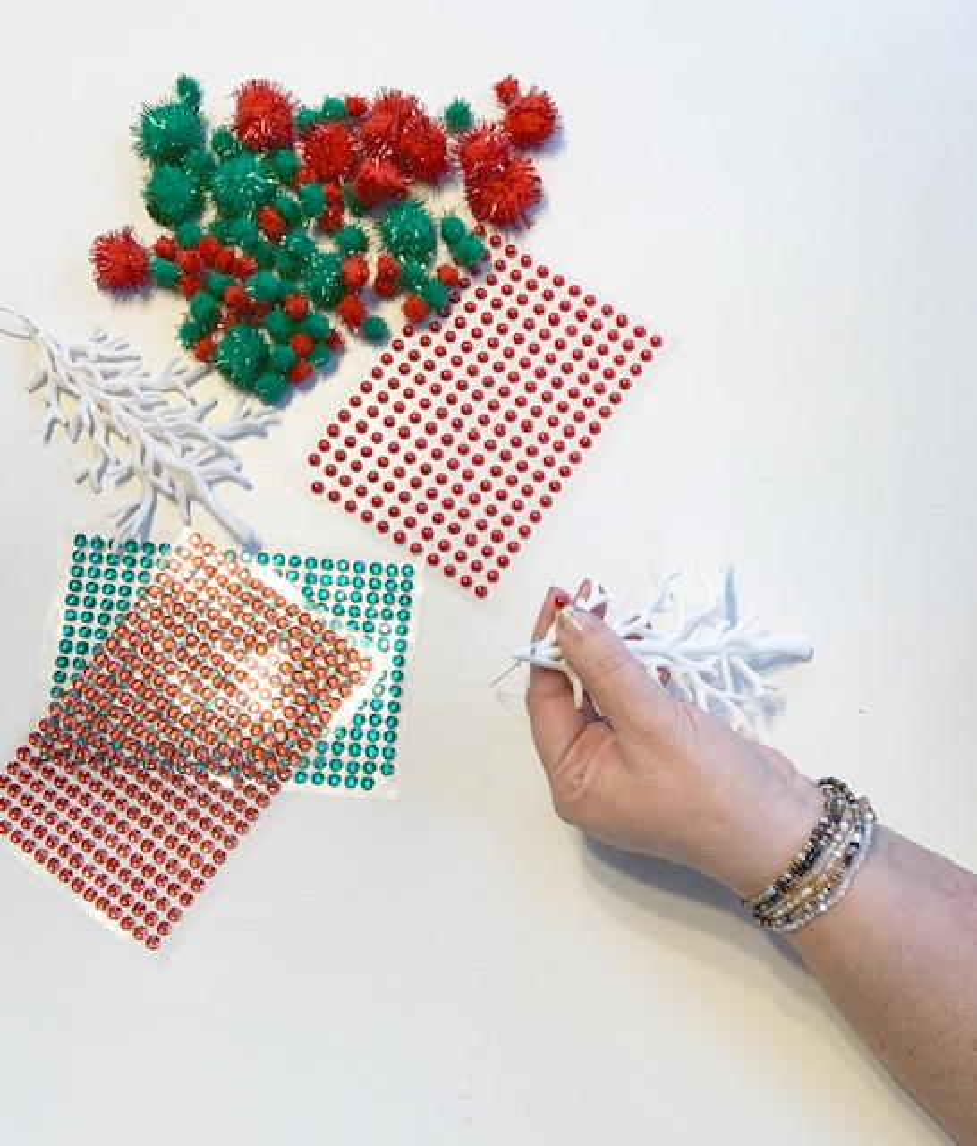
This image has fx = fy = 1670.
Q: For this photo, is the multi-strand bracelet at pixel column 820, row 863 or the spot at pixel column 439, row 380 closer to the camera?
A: multi-strand bracelet at pixel column 820, row 863
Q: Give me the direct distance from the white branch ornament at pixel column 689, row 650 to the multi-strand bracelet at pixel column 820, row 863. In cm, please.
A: 9.9
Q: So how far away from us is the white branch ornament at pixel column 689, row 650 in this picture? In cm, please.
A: 64.4
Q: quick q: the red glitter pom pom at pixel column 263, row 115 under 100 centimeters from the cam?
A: yes
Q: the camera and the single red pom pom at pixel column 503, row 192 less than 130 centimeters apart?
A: yes
